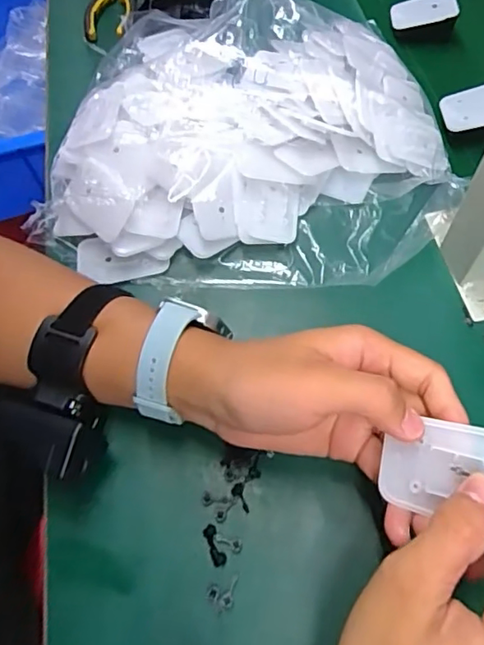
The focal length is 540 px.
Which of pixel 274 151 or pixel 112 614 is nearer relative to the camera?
pixel 112 614

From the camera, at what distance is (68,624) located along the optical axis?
0.352 metres

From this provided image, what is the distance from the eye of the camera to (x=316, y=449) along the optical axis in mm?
326

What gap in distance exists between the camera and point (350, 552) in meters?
0.349

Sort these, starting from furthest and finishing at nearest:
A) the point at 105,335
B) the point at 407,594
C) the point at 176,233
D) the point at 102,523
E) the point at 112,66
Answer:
the point at 112,66
the point at 176,233
the point at 102,523
the point at 105,335
the point at 407,594

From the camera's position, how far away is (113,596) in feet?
1.159

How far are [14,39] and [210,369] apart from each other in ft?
2.259

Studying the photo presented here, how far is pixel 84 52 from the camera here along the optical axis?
0.537 meters

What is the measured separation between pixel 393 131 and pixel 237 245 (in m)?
0.165

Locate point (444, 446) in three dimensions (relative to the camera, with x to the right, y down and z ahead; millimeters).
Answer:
(99, 57, 271)

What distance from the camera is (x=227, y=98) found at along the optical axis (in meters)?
0.432

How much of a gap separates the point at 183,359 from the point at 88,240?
178 millimetres

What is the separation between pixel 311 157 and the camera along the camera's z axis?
43.2 centimetres

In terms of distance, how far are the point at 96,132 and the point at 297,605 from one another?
0.351 metres

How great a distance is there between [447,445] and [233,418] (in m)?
0.107

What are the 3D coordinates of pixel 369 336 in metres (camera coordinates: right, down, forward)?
(0.069, 0.005, 0.293)

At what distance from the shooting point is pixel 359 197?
43.6 cm

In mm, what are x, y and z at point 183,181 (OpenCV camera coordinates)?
(-43, -106, 390)

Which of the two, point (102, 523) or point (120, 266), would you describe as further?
point (120, 266)

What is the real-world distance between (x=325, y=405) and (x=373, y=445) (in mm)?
60

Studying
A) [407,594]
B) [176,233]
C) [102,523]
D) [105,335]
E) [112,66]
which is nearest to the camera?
[407,594]

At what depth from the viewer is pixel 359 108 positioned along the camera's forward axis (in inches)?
16.77

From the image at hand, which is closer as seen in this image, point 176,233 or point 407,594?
point 407,594
